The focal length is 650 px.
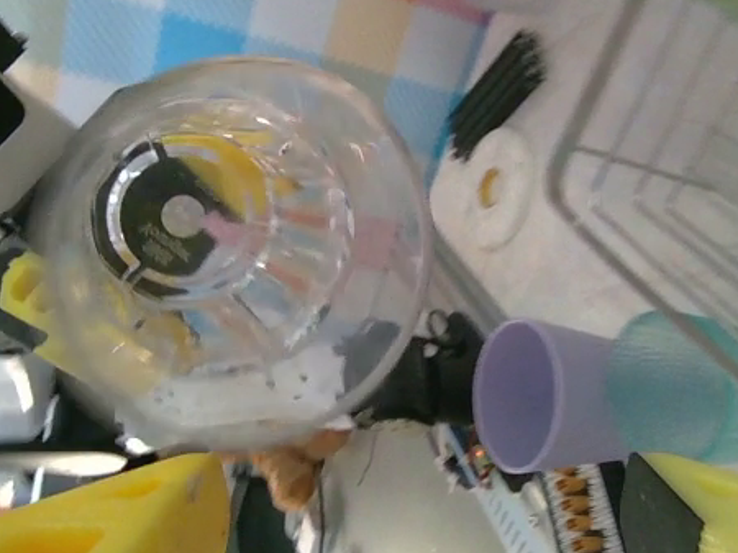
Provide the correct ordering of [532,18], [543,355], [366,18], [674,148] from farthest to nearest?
[366,18] > [532,18] > [674,148] > [543,355]

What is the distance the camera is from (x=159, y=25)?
0.673 metres

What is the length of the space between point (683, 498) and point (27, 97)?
0.226 m

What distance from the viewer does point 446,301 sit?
2.357 feet

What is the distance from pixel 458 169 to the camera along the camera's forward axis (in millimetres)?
725

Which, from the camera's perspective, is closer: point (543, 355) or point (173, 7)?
point (543, 355)

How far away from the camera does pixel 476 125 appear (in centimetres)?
67.6

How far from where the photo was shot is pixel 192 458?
9.0 centimetres

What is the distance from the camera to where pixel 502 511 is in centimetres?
57.5

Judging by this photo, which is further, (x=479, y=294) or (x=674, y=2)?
(x=479, y=294)

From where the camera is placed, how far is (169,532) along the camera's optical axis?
77mm

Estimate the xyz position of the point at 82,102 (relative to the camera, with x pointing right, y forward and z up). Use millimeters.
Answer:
(-301, 691, 184)

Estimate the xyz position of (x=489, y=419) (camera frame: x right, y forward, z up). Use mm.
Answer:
(75, 399, -88)

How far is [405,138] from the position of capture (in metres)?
0.810

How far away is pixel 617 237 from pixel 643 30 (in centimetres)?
16.4

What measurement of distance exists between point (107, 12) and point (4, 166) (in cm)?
51.0

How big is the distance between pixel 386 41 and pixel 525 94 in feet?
0.684
